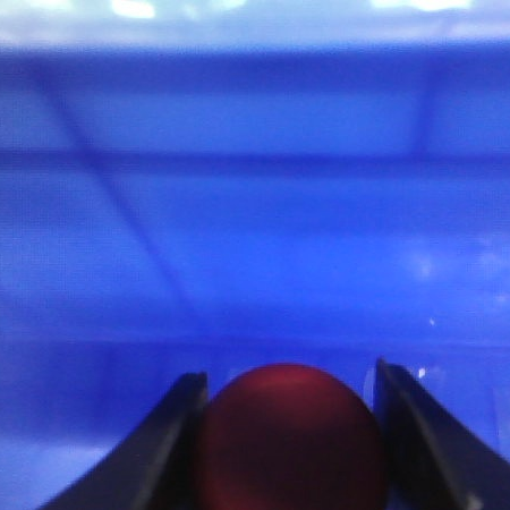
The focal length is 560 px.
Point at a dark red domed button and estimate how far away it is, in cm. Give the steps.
Position in the image: (290, 465)
Opposite edges: (195, 453), (384, 453)
Apparent span = 384 − 195 = 189 px
Physical span ≈ 3.3 cm
Depth = focal length × physical span / apparent span = 560 × 3.3 / 189 = 9.8 cm
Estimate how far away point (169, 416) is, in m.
0.093
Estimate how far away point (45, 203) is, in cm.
14.7
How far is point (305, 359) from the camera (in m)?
0.230
